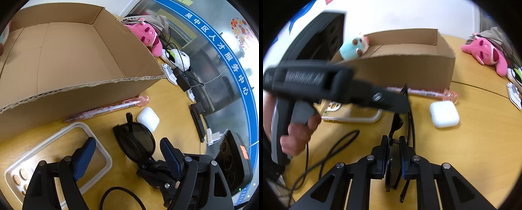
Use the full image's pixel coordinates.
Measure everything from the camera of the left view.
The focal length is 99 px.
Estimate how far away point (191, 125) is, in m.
0.336
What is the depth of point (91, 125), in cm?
13.0
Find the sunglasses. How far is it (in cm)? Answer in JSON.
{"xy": [137, 142], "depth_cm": 12.7}
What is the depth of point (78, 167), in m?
0.063
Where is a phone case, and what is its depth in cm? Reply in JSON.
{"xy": [100, 152], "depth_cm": 12.2}
